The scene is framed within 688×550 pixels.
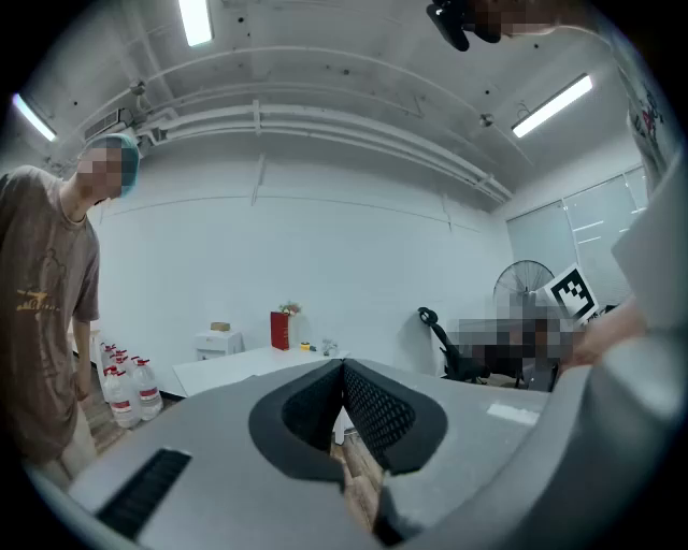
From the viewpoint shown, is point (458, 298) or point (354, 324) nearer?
point (354, 324)

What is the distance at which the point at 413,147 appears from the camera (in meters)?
1.564

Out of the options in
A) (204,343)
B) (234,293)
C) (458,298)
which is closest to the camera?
(204,343)

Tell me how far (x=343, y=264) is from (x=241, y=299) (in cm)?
103.5

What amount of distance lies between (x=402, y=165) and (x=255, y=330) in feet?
9.244

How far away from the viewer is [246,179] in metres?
1.508

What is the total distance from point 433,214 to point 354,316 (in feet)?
5.865

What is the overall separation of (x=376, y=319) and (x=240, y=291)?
136.0cm

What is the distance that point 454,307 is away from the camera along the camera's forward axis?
1.909 meters

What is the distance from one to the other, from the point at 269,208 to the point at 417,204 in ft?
6.075

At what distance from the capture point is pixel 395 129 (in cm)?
136.5

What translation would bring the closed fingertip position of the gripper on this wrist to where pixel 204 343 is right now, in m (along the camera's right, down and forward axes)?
(-1.076, 0.459, 0.854)

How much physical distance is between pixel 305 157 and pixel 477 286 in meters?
3.032

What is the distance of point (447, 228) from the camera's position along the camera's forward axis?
2.083m

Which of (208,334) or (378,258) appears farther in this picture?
(378,258)

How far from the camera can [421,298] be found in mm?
1793

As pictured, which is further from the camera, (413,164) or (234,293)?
(413,164)

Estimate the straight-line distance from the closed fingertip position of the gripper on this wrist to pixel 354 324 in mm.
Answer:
1519

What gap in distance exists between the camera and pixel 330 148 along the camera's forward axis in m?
1.828

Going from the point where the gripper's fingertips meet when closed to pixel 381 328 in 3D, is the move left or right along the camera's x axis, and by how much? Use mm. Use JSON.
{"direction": "right", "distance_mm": 369}

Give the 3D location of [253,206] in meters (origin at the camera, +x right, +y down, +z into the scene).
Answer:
(-0.951, -0.724, 1.488)

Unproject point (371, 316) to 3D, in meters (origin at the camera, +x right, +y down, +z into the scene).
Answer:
(0.271, 0.409, 1.617)

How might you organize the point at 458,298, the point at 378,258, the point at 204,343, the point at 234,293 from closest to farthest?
the point at 204,343 → the point at 234,293 → the point at 378,258 → the point at 458,298

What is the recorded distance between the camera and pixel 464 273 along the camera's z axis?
2047 mm

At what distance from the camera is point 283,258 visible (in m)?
1.495

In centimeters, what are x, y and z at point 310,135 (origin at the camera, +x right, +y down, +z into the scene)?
(-36.2, -147.7, 137.5)

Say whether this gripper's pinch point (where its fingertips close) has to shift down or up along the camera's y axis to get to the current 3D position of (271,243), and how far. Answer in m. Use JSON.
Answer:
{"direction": "up", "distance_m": 0.375}
